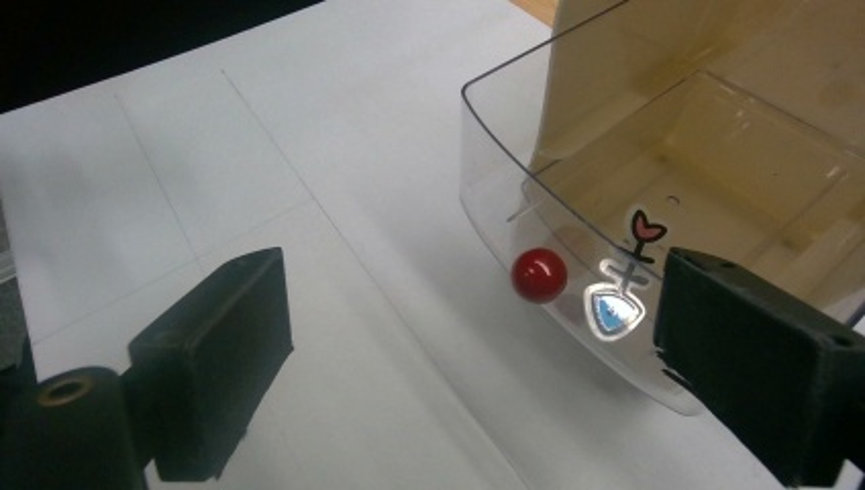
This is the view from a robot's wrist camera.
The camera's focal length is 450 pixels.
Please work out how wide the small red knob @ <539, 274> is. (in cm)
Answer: 1.6cm
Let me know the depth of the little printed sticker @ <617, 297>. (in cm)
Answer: 16.1cm
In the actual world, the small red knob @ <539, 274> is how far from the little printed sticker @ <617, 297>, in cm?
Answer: 4.7cm
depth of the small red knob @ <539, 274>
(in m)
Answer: 0.132m
